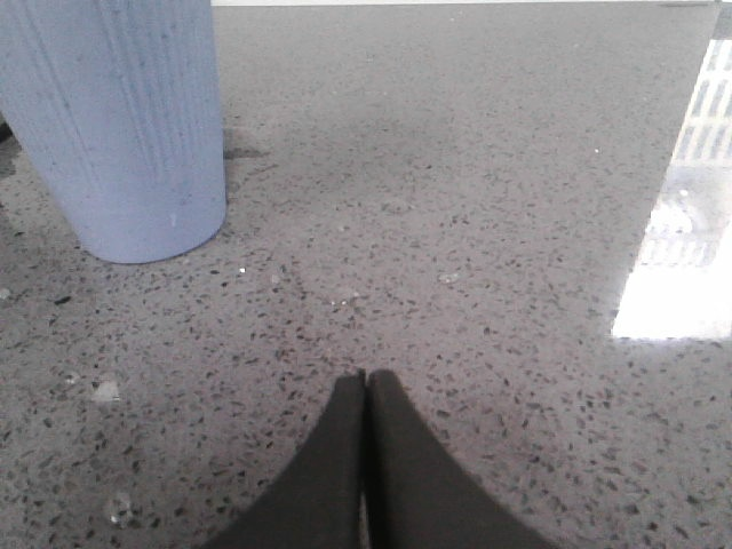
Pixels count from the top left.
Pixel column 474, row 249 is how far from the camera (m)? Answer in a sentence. The z-distance from the camera to pixel column 474, row 249 is 0.213 m.
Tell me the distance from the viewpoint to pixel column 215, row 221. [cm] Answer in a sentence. Relative to the camera, pixel column 215, row 221 sits at a depth of 22.3 cm.
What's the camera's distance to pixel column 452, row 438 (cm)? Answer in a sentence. Measured from the camera, pixel column 452, row 438 is 14.9 cm away.
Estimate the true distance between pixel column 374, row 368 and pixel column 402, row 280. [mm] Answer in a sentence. The vector from pixel column 374, row 368 to pixel column 402, row 280 has a length of 42 mm.
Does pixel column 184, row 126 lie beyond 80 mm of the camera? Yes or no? Yes
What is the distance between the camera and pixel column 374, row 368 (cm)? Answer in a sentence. The distance between the lens and pixel column 374, row 368 is 16.7 cm.
